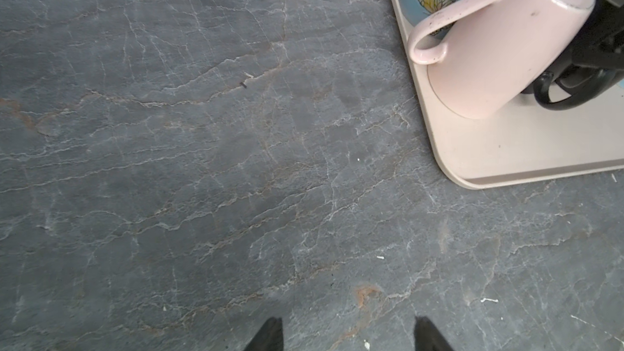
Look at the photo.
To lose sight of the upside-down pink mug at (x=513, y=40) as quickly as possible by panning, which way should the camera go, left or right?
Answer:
left
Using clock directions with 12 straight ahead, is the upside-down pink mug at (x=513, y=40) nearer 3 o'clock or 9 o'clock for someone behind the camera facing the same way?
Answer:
3 o'clock
